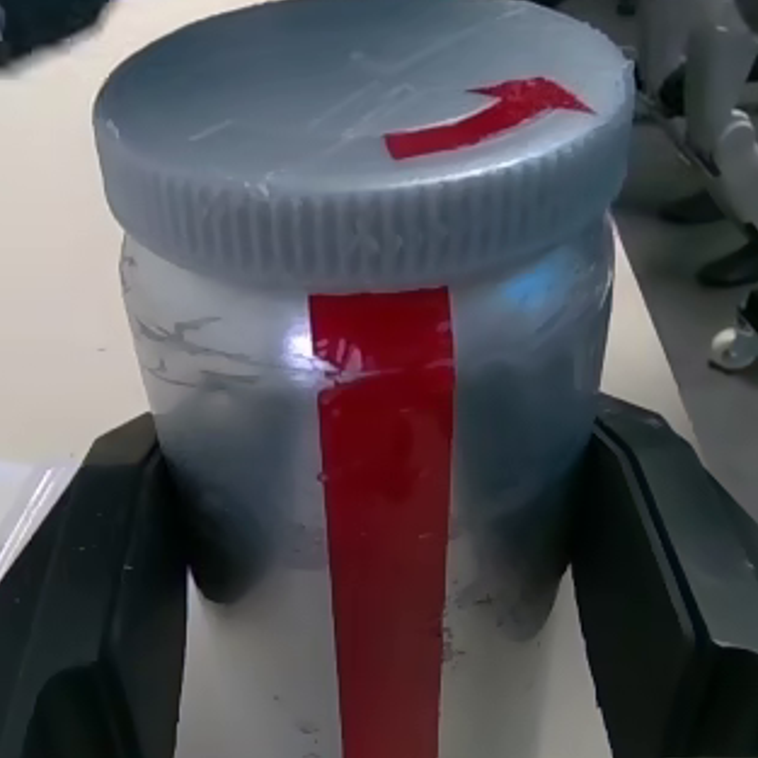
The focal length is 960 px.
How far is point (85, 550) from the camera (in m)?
0.091
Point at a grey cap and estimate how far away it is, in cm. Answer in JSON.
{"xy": [342, 141], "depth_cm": 7.7}
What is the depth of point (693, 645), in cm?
8.0
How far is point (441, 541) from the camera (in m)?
0.093
